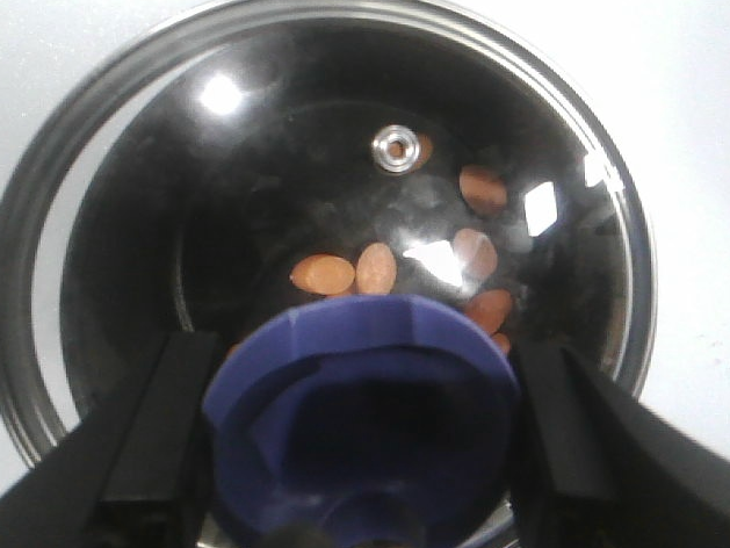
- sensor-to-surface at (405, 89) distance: 22.3 cm
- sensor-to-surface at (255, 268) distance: 24.0 cm
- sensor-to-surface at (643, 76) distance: 24.6 cm
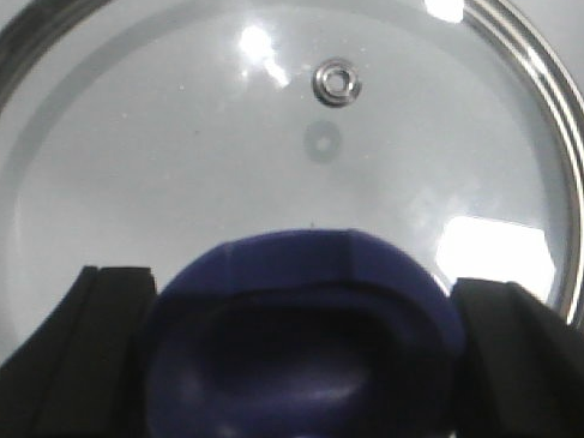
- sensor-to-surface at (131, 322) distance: 9.2 cm
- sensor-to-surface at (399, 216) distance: 18.6 cm
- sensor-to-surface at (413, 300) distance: 8.8 cm
